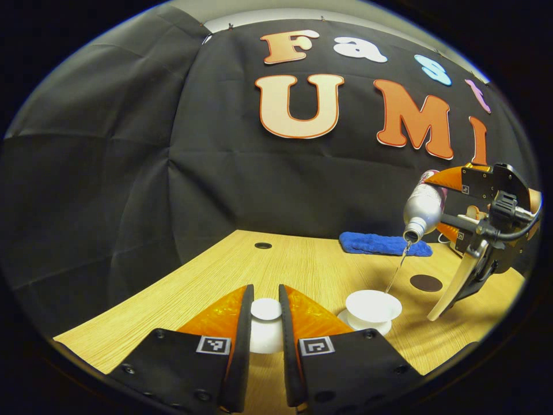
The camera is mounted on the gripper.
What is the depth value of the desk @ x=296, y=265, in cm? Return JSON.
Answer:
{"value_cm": 46.3}
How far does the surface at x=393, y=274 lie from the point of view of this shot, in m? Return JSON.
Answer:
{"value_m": 0.386}
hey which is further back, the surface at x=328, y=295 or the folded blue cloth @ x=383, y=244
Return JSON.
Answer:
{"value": "folded blue cloth @ x=383, y=244"}
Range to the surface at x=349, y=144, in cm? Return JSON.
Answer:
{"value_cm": 55.8}
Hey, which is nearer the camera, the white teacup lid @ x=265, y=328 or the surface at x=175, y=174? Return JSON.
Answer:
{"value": "white teacup lid @ x=265, y=328"}
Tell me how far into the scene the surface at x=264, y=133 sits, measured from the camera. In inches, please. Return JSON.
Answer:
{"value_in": 23.6}
